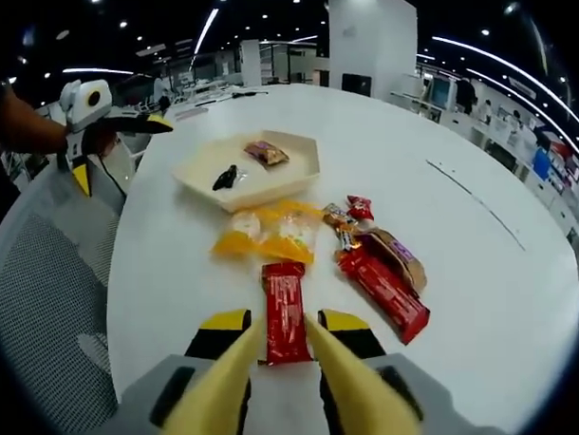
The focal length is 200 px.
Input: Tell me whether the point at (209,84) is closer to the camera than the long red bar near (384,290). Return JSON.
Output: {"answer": false}
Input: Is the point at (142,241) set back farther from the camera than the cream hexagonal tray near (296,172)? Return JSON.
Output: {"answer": false}
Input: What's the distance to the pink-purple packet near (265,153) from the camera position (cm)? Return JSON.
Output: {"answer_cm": 29.6}
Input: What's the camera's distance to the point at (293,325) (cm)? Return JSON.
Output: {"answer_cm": 11.9}
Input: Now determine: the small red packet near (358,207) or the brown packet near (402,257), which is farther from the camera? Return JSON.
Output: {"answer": "small red packet"}
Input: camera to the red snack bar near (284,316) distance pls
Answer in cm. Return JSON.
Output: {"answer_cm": 12.3}
